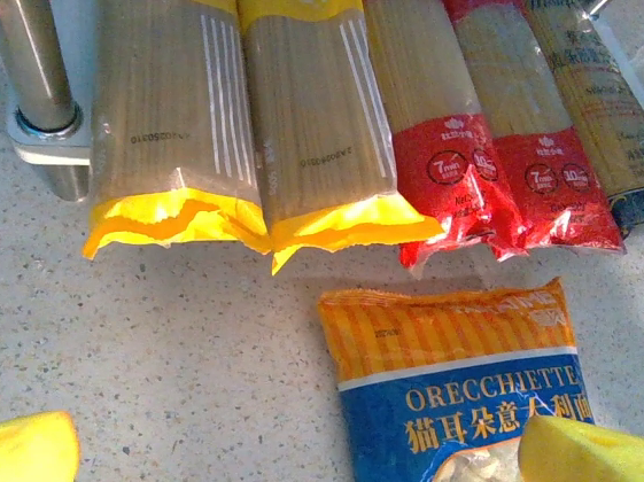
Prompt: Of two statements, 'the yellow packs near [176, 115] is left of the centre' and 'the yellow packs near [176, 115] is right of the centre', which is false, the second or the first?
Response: the second

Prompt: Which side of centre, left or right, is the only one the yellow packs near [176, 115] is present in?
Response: left

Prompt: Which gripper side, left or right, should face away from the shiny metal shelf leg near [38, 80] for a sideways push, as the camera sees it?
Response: right

